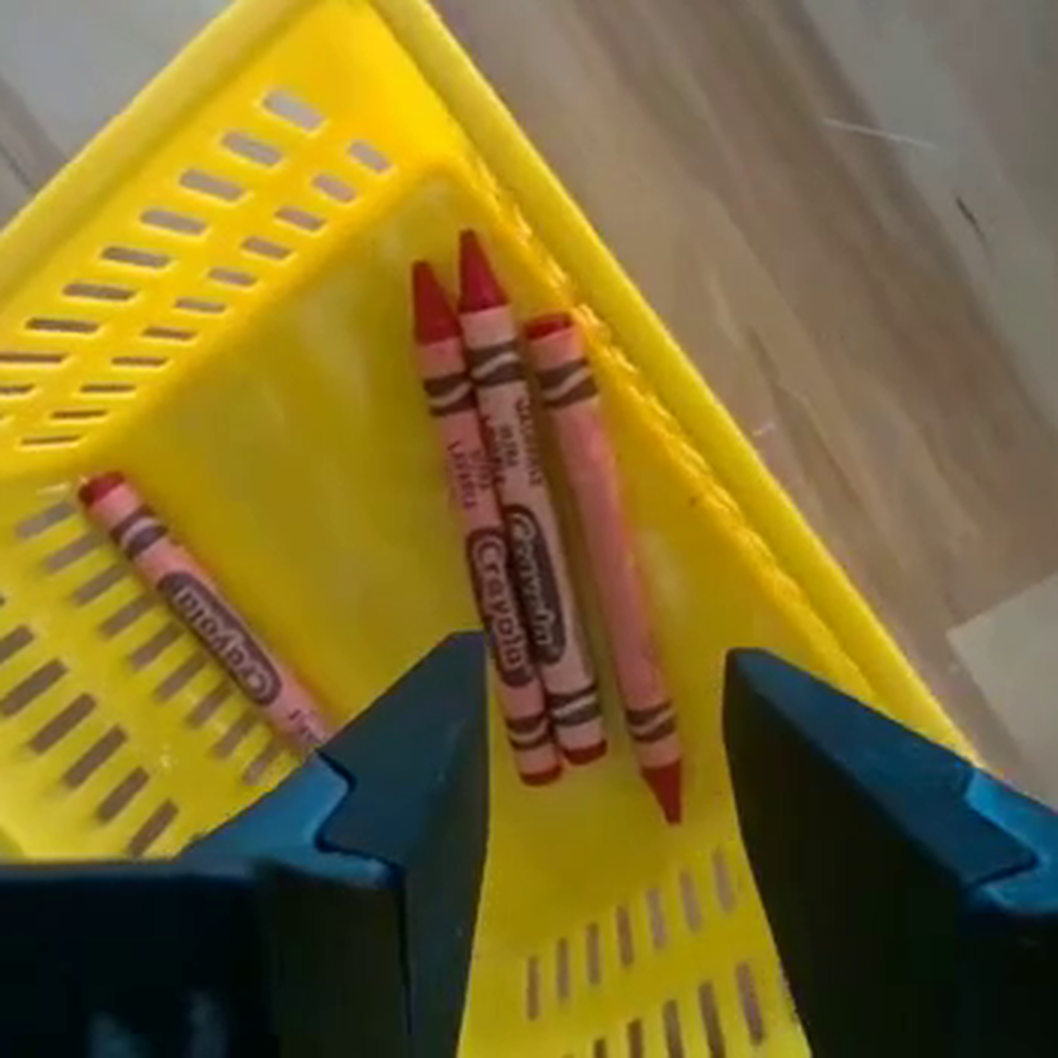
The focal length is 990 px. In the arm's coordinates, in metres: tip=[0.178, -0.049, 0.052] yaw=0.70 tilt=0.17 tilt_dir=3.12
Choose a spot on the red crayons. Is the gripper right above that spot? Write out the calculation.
Red crayons: pixel (527, 545)
Spot straight below the gripper: (646, 536)
Offset right in the image: about -0.019 m
Offset up in the image: about 0.000 m
Image right, in the arm's axes = (cos(yaw), sin(yaw)) = (cos(0.70), sin(0.70)) = (0.765, 0.644)
Image up, in the arm's axes = (-sin(yaw), cos(yaw)) = (-0.644, 0.765)
Move = offset right * image right + offset up * image up = -0.019 * (0.765, 0.644) + 0.000 * (-0.644, 0.765) = (-0.015, -0.012) m
New position = tip + move = (0.178, -0.049) + (-0.015, -0.012) = (0.163, -0.061) m
Distance to move = sqrt((-0.015)^2 + (-0.012)^2) = 0.019 m
Lined up (within 0.02 m)? 0.019 < 0.02, so yes
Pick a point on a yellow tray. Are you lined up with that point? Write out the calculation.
Yellow tray: pixel (7, 424)
Spot straight below the gripper: (646, 536)
Offset right in the image: about -0.093 m
Offset up in the image: about 0.023 m
Image right, in the arm's axes = (cos(yaw), sin(yaw)) = (cos(0.70), sin(0.70)) = (0.765, 0.644)
Image up, in the arm's axes = (-sin(yaw), cos(yaw)) = (-0.644, 0.765)
Move = offset right * image right + offset up * image up = -0.093 * (0.765, 0.644) + 0.023 * (-0.644, 0.765) = (-0.086, -0.042) m
New position = tip + move = (0.178, -0.049) + (-0.086, -0.042) = (0.092, -0.091) m
Distance to move = sqrt((-0.086)^2 + (-0.042)^2) = 0.096 m
Lined up (within 0.02 m)? 0.096 >= 0.02, so no
